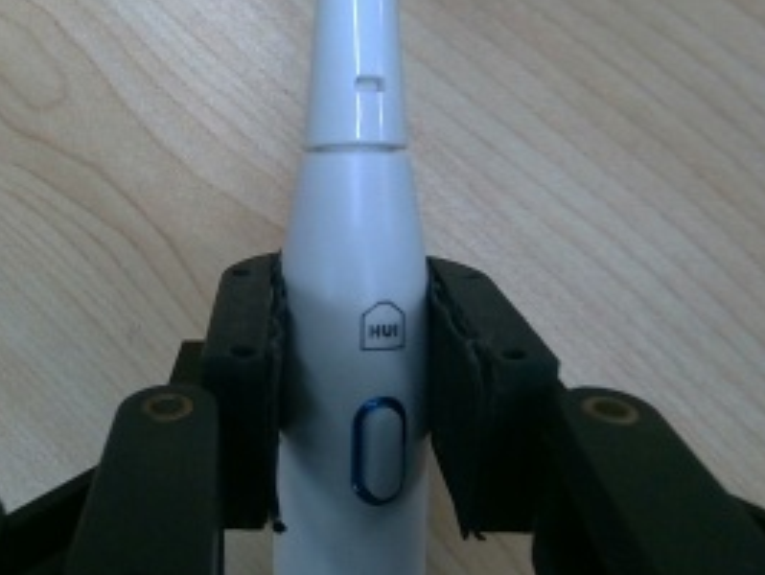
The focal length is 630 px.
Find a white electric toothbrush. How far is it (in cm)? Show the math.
Position in the image: (352, 441)
Opposite edges: (282, 266), (423, 268)
Size in pixels = √((423 - 282)² + (268 - 266)²) = 141 px
True size ≈ 2.0 cm
Distance from the camera = focal length × true size / size in pixels = 630 × 2.0 / 141 = 8.9 cm
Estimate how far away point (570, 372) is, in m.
0.123
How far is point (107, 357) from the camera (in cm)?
12.5
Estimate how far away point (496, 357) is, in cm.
7.2
